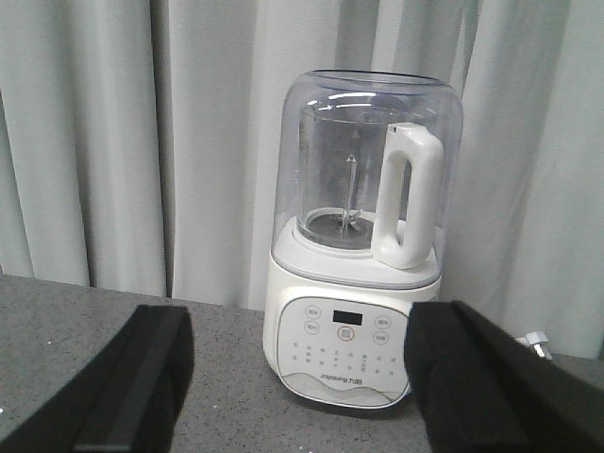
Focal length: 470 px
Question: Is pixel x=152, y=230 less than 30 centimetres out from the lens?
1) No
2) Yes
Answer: 1

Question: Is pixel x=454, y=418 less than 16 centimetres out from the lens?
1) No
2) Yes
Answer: 2

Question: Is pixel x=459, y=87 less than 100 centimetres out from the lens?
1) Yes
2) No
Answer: 1

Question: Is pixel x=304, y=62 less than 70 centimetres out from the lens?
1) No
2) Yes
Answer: 2

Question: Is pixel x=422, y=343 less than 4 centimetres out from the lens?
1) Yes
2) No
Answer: 2

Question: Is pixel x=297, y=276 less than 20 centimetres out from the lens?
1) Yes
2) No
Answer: 2

